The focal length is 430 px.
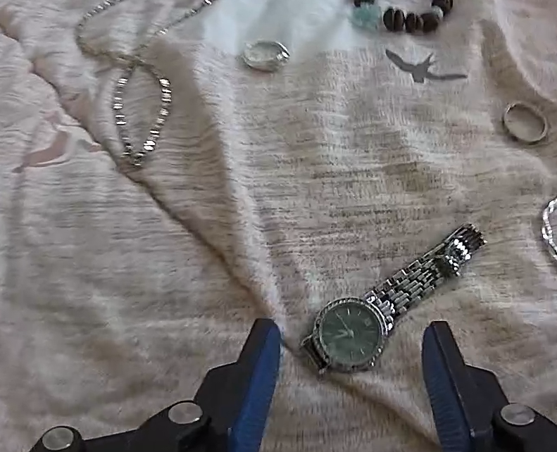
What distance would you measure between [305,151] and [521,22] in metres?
0.15

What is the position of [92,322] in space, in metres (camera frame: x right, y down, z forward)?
(-0.065, 0.032, 0.137)

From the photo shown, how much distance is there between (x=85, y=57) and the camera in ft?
0.64

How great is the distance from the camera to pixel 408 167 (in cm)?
15.1

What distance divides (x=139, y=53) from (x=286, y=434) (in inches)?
6.86

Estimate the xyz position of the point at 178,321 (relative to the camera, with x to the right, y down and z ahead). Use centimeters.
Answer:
(-3.3, 3.1, 13.7)

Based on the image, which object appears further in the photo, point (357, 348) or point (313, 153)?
point (313, 153)

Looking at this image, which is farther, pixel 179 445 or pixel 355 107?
pixel 355 107

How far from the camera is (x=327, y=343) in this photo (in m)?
0.13

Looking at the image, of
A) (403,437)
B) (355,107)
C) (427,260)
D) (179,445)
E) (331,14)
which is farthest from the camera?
(331,14)

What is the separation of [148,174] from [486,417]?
5.28 inches

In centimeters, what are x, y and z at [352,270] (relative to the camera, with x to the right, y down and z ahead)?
(2.4, 1.4, 14.0)

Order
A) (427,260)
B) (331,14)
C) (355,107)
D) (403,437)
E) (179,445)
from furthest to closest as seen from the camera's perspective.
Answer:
(331,14), (355,107), (427,260), (403,437), (179,445)

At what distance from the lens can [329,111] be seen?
0.533 feet

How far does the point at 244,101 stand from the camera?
16.7 centimetres

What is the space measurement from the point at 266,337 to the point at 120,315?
0.06 meters

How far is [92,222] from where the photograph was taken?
14.9 cm

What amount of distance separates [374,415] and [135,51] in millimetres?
187

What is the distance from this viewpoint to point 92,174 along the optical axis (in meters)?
0.16

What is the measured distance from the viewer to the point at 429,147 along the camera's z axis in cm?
15.4

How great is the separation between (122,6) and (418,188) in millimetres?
189

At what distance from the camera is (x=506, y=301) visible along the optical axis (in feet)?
0.42
